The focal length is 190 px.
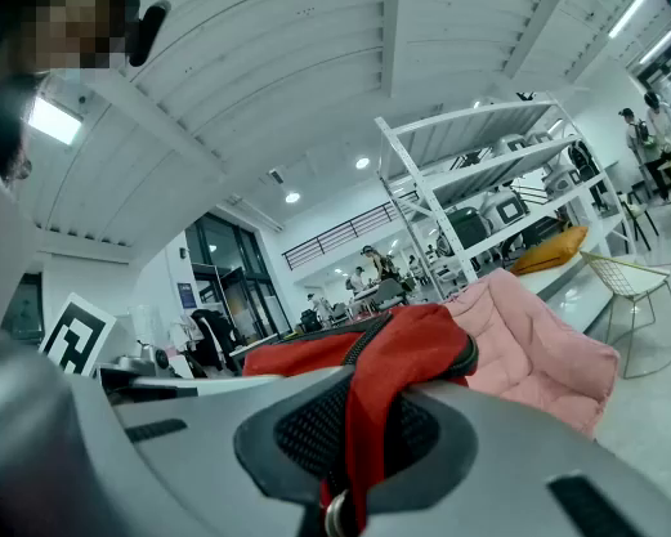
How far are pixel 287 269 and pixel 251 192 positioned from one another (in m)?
2.714

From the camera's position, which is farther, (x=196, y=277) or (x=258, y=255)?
(x=258, y=255)

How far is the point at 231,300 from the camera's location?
4.193 meters

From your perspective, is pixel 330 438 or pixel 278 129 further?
pixel 278 129

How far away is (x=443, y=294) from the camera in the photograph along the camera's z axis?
1349 millimetres

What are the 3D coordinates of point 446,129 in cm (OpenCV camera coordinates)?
(75.2, -100.0, 106.7)

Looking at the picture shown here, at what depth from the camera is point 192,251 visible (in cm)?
403.4

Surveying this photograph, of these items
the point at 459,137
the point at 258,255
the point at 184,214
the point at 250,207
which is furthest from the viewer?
the point at 258,255

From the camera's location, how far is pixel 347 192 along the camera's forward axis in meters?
6.786

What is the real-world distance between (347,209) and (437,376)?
22.636 feet

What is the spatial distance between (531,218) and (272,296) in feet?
21.296

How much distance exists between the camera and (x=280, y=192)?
598.8 centimetres

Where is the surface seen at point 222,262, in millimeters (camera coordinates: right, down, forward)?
(-2974, -175, 4814)

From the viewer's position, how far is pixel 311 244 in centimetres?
662.6

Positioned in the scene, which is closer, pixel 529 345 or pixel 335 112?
pixel 529 345

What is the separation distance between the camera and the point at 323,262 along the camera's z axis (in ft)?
21.170

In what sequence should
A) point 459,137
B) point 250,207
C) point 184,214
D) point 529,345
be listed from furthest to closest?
point 250,207 > point 184,214 > point 459,137 > point 529,345

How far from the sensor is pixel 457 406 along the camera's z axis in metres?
0.055

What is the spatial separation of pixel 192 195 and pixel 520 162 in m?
3.019

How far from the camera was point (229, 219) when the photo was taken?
5.641 metres

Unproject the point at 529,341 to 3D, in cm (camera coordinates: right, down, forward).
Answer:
(79.0, 30.5, 53.5)

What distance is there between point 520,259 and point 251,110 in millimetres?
2471

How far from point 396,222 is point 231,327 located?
5630mm
